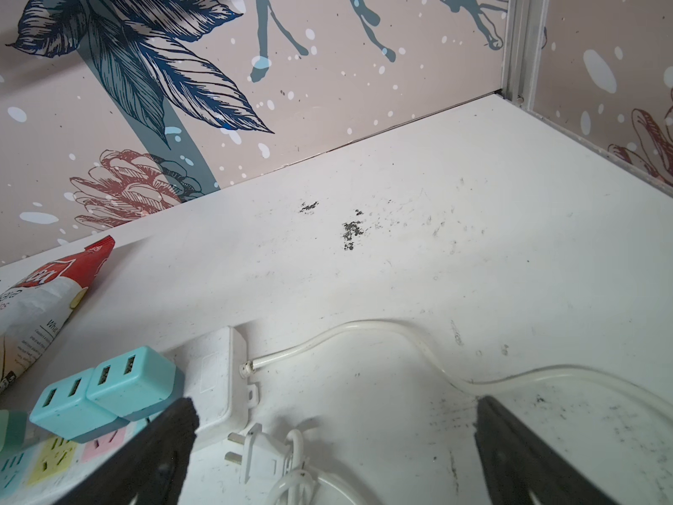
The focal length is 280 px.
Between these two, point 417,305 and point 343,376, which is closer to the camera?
point 343,376

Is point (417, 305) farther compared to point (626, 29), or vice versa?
point (626, 29)

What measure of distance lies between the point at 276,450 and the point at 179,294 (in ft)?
0.796

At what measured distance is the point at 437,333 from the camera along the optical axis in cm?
22.9

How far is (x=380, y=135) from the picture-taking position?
488 millimetres

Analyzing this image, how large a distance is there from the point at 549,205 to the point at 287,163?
0.423m

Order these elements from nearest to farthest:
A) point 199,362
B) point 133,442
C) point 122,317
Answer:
point 133,442, point 199,362, point 122,317

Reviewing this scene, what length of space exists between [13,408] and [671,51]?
75.0 centimetres

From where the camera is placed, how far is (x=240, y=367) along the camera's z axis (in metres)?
0.236

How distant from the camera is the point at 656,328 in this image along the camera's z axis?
19.0 cm

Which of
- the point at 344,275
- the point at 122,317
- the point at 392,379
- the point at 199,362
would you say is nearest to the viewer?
the point at 392,379

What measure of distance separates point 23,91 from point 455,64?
0.698m

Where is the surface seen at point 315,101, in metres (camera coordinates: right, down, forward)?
(-0.037, -0.249, 0.492)

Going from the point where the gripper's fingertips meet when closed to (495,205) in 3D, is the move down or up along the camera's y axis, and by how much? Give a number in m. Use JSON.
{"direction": "up", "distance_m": 0.097}

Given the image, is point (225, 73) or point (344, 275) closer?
point (344, 275)

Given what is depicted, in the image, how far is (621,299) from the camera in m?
0.208

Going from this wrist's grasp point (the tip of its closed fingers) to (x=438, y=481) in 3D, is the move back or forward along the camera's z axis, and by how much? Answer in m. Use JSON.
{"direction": "forward", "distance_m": 0.075}

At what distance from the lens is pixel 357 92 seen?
490 mm

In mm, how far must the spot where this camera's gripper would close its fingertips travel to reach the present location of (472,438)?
135

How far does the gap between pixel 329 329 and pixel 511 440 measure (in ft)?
0.628

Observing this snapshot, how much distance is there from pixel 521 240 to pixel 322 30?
1.321 ft

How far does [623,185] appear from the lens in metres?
0.273

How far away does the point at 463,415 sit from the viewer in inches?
7.43

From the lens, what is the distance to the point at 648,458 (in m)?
0.153

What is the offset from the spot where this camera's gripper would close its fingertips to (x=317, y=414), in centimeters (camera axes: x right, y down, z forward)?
(-1.3, 6.4, 11.9)

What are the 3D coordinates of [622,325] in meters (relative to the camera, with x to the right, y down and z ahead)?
(0.197, 0.047, 0.196)

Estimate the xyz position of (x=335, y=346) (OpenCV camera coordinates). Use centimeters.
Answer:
(-0.1, 7.6, 24.6)
